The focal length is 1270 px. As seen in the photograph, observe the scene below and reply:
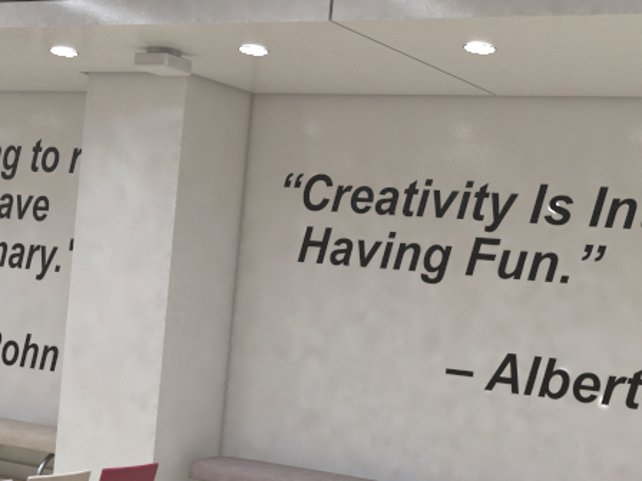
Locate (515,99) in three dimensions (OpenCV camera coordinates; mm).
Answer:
(1441, -1048, 9411)

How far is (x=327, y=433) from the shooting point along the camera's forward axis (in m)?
10.0

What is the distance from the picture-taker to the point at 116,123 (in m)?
10.3

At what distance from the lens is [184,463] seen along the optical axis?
10188 millimetres

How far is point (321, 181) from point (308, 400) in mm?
1757

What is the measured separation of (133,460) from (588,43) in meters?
4.92

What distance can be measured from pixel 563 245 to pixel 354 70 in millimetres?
1948

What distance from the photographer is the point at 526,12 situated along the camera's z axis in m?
6.81

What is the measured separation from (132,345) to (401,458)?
2278 mm

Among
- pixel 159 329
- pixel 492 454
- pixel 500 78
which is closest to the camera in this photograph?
pixel 500 78

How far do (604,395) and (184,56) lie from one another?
3.83 m

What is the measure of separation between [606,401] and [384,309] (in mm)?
1942

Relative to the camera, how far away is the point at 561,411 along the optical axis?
355 inches

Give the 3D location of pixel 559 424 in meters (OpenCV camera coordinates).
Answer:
(1.72, 1.33, 9.01)

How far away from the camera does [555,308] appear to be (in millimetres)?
9103

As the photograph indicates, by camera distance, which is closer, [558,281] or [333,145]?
[558,281]

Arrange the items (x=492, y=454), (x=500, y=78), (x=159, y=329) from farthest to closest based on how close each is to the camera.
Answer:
(x=159, y=329), (x=492, y=454), (x=500, y=78)

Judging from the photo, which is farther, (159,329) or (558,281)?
(159,329)

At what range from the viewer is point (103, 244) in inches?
405

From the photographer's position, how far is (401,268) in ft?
32.2

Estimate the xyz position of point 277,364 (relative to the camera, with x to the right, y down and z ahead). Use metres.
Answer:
(-0.35, 1.01, 10.35)

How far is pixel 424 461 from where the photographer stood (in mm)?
9563

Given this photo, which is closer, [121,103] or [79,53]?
[79,53]
